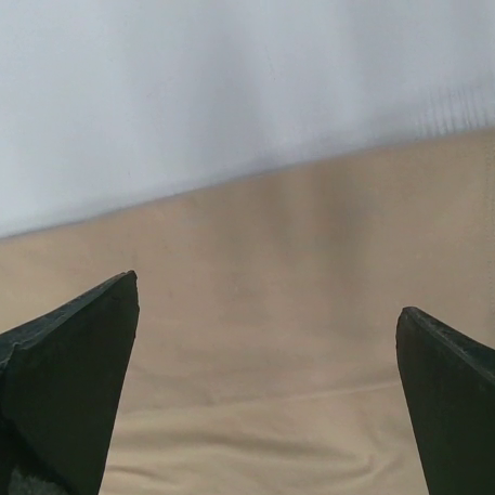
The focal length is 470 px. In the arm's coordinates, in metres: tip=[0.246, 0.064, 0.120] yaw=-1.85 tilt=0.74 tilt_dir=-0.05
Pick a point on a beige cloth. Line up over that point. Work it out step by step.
Beige cloth: at (283, 260)
Where the gripper would land: (305, 260)
Gap right in the image ≈ -0.011 m
Gap up in the image ≈ 0.000 m
Image right, in the arm's axes = (cos(yaw), sin(yaw)) = (cos(-1.85), sin(-1.85)) = (-0.276, -0.961)
Image up, in the arm's axes = (-sin(yaw), cos(yaw)) = (0.961, -0.276)
Move = gap right × image right + gap up × image up = -0.011 × (-0.276, -0.961) + 0.000 × (0.961, -0.276) = (0.003, 0.011) m
Goal = tip + move = (0.246, 0.064) + (0.003, 0.011) = (0.249, 0.075) m
Length of the move = √(0.003² + 0.011²) = 0.011 m
Lined up to begin with (within 0.02 m)? 0.011 < 0.02, so yes
